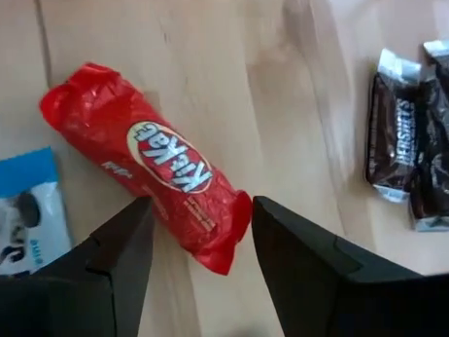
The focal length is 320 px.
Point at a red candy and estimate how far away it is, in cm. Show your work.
Position in the image: (149, 171)
Opposite edges: (65, 81), (239, 241)
Size in the image = sqrt((239 - 65)**2 + (241 - 81)**2) = 236 px
Physical size ~ 8.7 cm
Distance = focal length * physical size / size in the image = 320 * 8.7 / 236 = 11.8 cm
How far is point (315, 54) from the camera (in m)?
0.163
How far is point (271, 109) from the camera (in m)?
0.154
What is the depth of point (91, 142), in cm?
11.4
